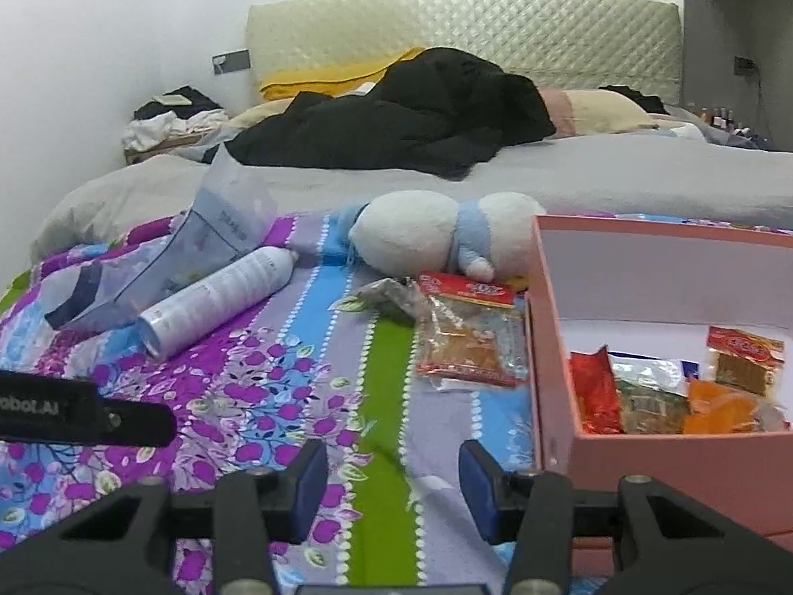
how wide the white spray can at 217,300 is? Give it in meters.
0.057 meters

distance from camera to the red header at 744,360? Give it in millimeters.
407 millimeters

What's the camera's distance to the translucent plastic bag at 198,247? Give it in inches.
20.5 inches

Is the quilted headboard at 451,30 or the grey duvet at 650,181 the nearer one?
the grey duvet

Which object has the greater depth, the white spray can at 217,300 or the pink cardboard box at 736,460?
the white spray can

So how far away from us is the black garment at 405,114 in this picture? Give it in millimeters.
861 millimeters

